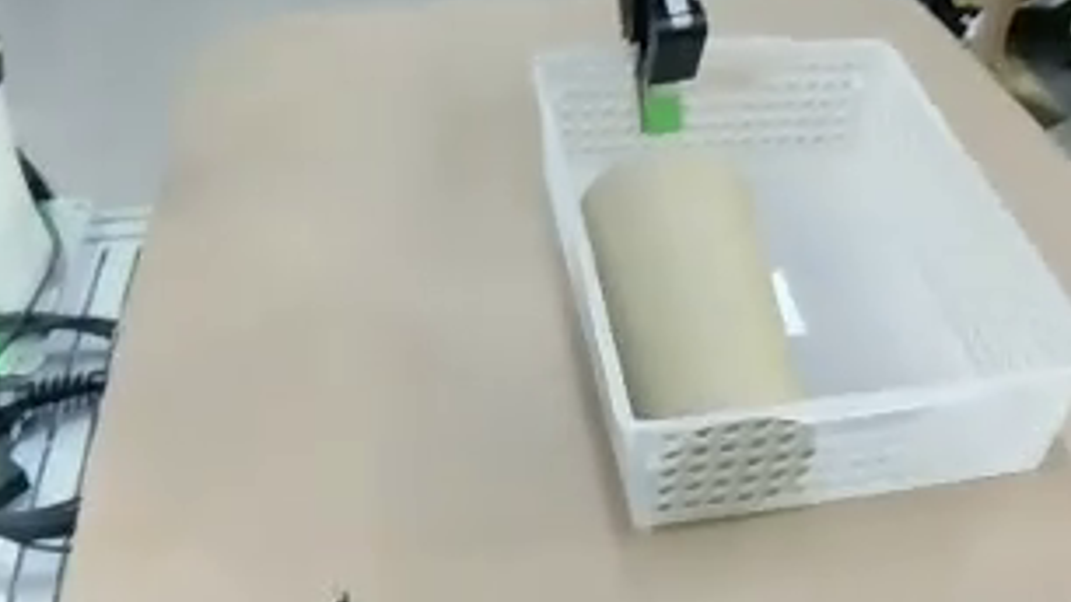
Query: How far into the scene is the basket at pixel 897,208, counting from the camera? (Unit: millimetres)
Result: 734 millimetres
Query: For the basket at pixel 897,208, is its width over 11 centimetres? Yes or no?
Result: Yes
